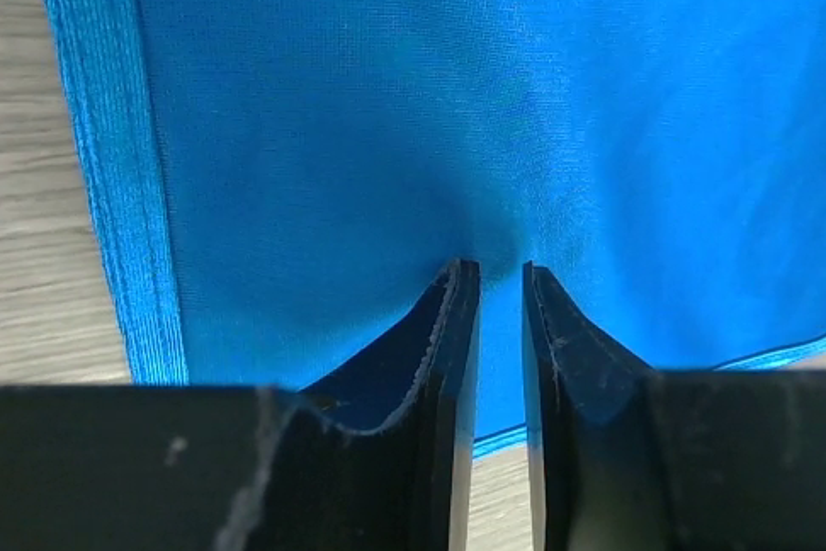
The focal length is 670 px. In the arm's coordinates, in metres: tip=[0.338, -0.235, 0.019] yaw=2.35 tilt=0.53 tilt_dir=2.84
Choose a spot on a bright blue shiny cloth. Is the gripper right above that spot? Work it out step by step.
Bright blue shiny cloth: pixel (701, 48)
Where the gripper would land: (482, 258)
Gap right in the image: about 0.054 m
Gap up in the image: about 0.042 m
Image right, in the arm's axes = (cos(yaw), sin(yaw)) = (cos(2.35), sin(2.35)) = (-0.703, 0.711)
Image up, in the arm's axes = (-sin(yaw), cos(yaw)) = (-0.711, -0.703)
Move = gap right * image right + gap up * image up = 0.054 * (-0.703, 0.711) + 0.042 * (-0.711, -0.703) = (-0.068, 0.009) m
New position = tip + move = (0.338, -0.235) + (-0.068, 0.009) = (0.270, -0.226) m
Distance to move = sqrt((-0.068)^2 + 0.009^2) = 0.069 m
Lined up (within 0.02 m)? 0.069 >= 0.02, so no
